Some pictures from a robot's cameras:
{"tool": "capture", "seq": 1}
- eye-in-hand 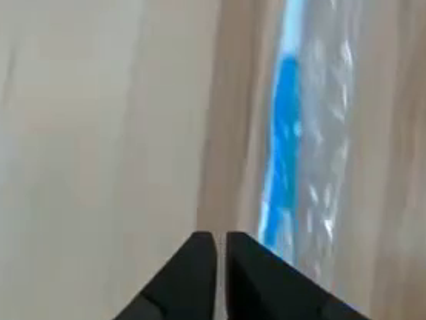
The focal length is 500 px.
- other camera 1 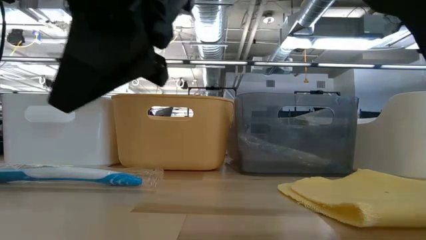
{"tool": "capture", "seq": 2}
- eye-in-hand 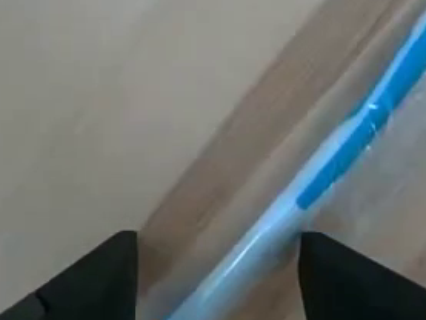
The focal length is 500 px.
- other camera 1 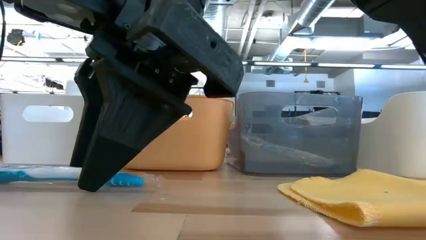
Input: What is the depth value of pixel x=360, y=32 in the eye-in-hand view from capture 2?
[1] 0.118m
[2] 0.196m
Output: [1]
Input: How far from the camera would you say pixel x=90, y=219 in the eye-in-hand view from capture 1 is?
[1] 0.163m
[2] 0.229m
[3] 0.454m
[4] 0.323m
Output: [1]
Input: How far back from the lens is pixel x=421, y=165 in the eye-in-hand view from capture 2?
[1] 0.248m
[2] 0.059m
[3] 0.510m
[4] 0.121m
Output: [4]
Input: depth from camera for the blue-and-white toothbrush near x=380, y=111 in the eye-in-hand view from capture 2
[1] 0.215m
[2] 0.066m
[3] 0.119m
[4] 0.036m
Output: [3]
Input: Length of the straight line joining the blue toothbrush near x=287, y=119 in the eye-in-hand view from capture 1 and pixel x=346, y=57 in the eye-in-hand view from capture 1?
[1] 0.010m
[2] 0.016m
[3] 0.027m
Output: [3]
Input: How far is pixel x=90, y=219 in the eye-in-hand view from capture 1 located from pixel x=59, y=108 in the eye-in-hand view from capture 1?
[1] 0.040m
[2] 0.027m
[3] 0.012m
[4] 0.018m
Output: [1]
